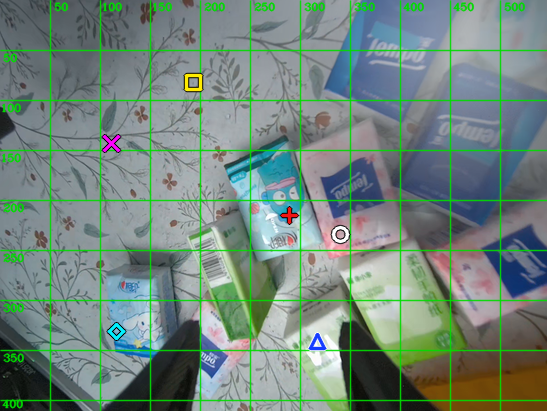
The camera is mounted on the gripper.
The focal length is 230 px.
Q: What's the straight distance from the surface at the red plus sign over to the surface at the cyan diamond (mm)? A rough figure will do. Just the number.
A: 194
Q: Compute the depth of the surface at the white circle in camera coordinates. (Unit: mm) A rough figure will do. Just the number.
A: 156
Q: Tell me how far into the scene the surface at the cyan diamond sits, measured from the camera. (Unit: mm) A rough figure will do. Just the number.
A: 214
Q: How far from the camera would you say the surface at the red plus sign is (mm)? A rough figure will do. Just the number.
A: 163
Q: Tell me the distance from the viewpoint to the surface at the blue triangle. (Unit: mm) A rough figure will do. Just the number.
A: 170
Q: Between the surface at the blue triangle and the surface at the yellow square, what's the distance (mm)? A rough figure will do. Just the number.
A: 218
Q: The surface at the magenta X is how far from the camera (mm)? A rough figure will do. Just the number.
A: 224
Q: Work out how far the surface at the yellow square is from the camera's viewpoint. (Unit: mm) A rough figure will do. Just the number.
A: 197
